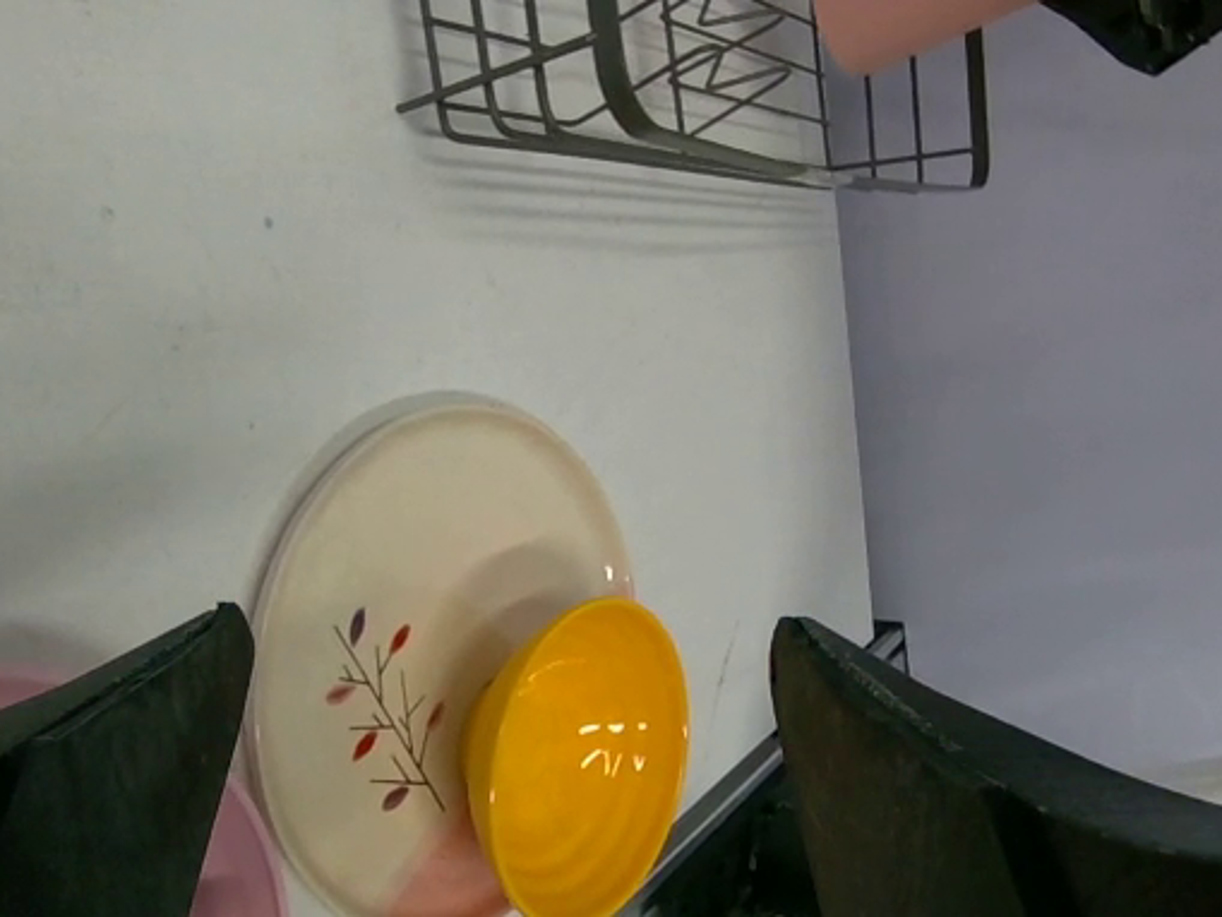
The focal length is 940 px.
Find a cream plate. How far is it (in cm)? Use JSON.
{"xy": [459, 526], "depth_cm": 37.4}
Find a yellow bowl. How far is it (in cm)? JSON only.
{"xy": [577, 730], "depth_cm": 39.2}
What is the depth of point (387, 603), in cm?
34.6
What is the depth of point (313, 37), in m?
0.325
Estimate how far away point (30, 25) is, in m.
0.254
